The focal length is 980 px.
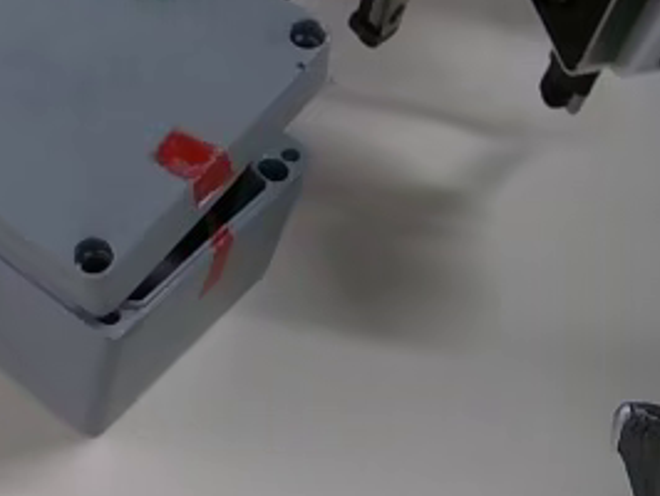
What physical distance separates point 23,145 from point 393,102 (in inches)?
6.39

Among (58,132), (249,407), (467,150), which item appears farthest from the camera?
(467,150)

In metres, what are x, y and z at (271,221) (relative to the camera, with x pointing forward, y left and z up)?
(0.229, 0.014, 0.006)

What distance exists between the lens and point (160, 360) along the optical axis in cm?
22.4

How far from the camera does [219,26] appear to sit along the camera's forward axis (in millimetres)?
207

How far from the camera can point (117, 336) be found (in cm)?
18.6

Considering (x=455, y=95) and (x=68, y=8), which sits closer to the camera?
(x=68, y=8)

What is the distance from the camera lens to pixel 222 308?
24.4 centimetres

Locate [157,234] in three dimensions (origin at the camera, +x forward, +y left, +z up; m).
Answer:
(0.180, 0.032, 0.003)

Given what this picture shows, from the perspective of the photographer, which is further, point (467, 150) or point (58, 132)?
point (467, 150)

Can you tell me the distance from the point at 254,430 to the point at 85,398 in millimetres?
45

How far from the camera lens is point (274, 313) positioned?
255 millimetres

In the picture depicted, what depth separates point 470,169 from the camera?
30.9 centimetres

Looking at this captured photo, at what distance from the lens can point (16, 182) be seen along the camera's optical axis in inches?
6.87

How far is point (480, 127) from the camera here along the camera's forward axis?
322mm

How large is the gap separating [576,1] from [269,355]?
106 millimetres

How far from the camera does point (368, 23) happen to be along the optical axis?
27.1cm

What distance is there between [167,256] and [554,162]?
163mm

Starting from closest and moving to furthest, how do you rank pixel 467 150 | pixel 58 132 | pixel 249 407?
pixel 58 132 → pixel 249 407 → pixel 467 150

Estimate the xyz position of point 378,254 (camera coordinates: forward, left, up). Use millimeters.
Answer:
(278, -13, -2)

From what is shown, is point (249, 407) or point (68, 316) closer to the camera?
point (68, 316)

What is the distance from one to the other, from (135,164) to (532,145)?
0.565ft

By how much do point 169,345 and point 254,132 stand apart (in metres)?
0.06
